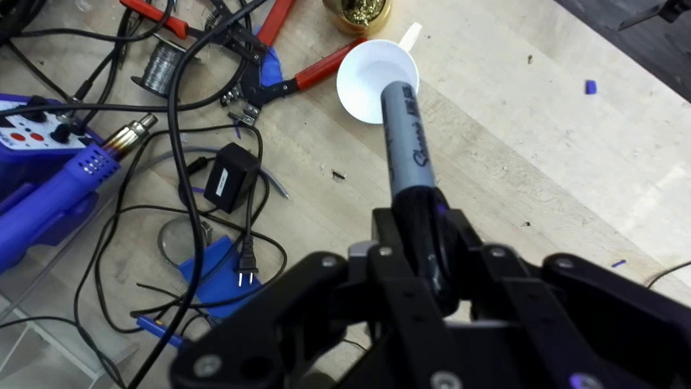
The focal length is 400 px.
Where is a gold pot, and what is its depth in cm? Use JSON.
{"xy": [348, 26], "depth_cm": 39.0}
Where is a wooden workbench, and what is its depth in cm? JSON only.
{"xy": [512, 178], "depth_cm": 41.9}
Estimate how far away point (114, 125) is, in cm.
48.0
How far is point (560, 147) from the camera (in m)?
0.408
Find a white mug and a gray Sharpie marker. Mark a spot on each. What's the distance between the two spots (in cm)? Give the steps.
White mug: pixel (359, 76), depth ≈ 35.9 cm
Gray Sharpie marker: pixel (408, 138), depth ≈ 18.5 cm
Gap across the image ≈ 8.3 cm
Depth gap = 35.9 − 18.5 = 17.4 cm
Total distance = √(gap across the image² + depth gap²) = √(8.3² + 17.4²) = 19.3 cm
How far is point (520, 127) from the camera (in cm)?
41.1
